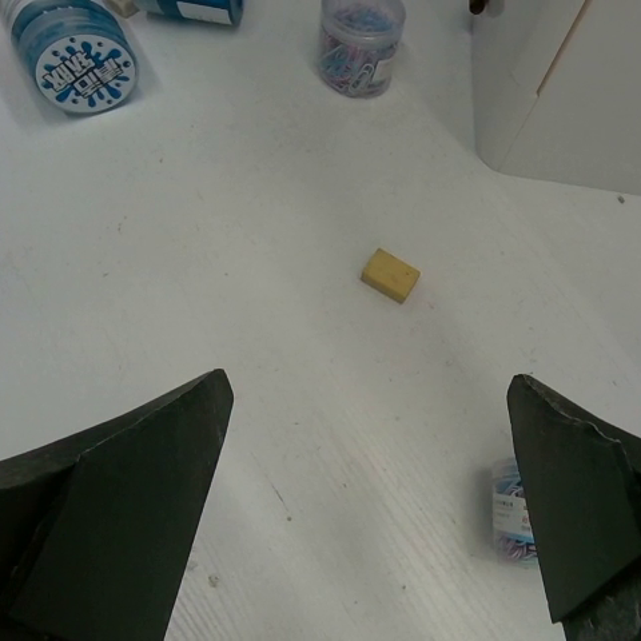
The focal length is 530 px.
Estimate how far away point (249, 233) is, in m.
0.342
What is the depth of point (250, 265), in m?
0.335
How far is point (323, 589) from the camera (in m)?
0.276
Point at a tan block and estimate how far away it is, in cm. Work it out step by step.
Position in the image: (385, 274)
Edges: (369, 263), (411, 288)
Size in pixels = sqrt((411 - 369)^2 + (288 - 263)^2) = 49 px
True size ≈ 3.2 cm
Distance = focal length * true size / size in pixels = 530 * 3.2 / 49 = 34.6 cm
